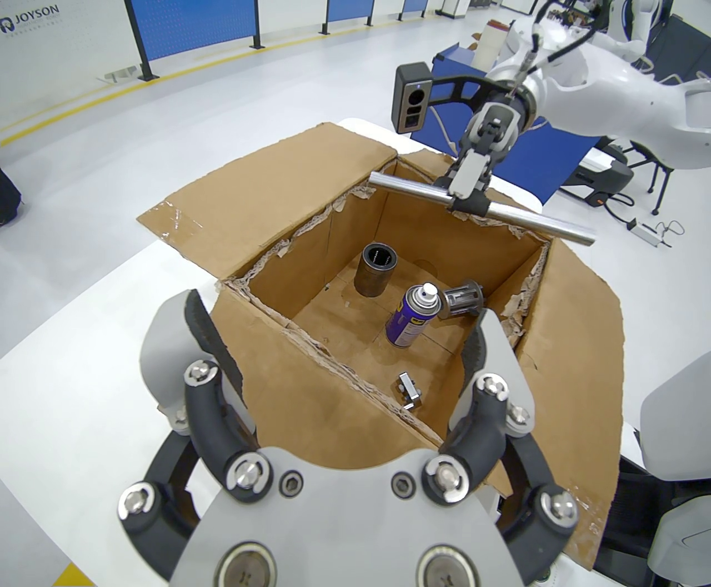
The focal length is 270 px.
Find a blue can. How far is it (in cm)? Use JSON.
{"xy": [420, 304], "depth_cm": 30.4}
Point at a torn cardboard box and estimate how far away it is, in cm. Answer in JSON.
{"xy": [282, 223], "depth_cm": 25.2}
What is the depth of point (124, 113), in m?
1.86
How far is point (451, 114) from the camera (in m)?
0.99
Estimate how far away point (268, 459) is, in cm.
6.2
